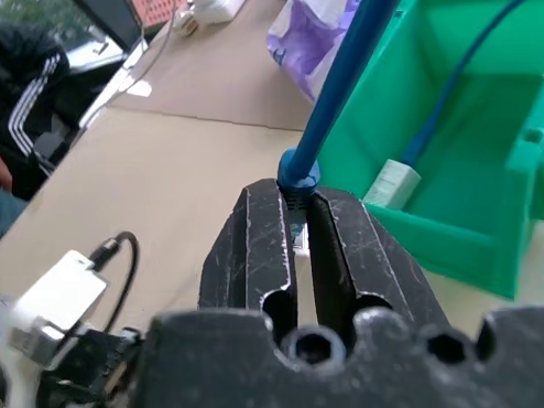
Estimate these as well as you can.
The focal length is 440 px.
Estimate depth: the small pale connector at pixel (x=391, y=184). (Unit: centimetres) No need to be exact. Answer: I'd say 27 centimetres.
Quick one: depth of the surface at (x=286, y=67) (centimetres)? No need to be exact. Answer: 39 centimetres or so.
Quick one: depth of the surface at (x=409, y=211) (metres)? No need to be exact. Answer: The depth is 0.28 metres.
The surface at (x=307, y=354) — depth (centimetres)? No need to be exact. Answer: About 6 centimetres from the camera.
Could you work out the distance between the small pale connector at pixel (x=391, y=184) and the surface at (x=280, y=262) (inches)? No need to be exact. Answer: 8 inches or so.
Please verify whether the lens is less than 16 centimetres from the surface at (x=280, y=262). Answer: yep
